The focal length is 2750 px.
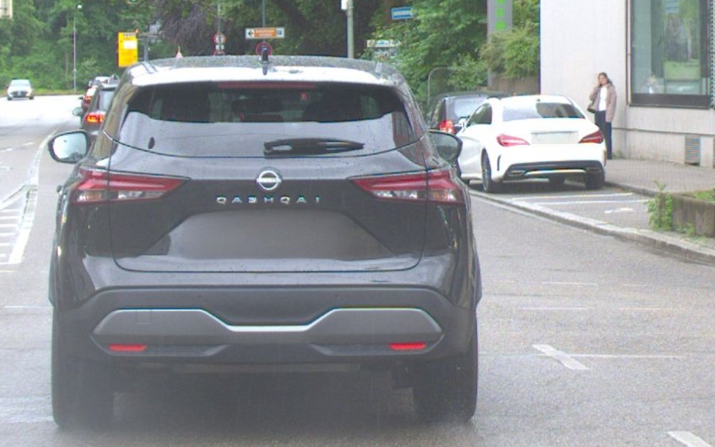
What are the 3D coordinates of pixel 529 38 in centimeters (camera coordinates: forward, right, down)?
(5886, 369, -394)

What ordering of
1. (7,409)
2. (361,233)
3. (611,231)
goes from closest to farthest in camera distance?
(361,233)
(7,409)
(611,231)

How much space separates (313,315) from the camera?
10620 mm

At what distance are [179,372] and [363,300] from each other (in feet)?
2.66

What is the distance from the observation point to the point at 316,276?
10.7 metres

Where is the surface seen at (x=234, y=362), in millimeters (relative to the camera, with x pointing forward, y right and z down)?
(10773, -482, 541)

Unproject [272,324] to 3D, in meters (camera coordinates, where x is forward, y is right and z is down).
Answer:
(10.70, -0.33, 0.39)

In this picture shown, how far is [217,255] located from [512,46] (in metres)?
50.4

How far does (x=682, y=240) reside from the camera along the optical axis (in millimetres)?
28750

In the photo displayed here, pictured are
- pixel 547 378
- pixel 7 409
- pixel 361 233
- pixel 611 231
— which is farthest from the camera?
pixel 611 231

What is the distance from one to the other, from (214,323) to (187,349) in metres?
0.15

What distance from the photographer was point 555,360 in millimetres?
14471

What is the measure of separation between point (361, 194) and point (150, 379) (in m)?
1.25

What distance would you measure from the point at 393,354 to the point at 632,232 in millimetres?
19346

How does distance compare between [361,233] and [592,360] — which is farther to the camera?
[592,360]

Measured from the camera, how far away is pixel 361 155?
1080cm

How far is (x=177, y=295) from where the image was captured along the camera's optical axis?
10.8m

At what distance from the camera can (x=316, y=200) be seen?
35.2 feet

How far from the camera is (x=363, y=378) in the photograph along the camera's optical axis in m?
10.9

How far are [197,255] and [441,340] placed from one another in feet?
3.30

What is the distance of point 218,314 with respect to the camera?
1071 cm

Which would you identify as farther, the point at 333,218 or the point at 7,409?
the point at 7,409

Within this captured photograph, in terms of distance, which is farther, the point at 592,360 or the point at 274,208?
the point at 592,360
